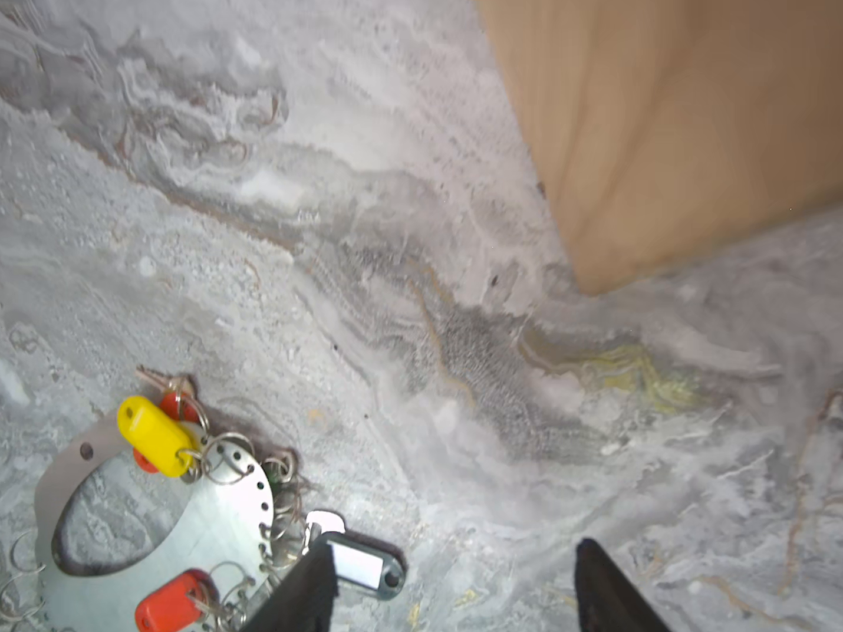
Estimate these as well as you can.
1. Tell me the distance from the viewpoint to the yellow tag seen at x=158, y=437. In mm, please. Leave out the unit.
197
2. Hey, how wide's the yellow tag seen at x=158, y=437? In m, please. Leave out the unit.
0.022
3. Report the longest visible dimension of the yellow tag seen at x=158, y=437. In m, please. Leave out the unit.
0.047
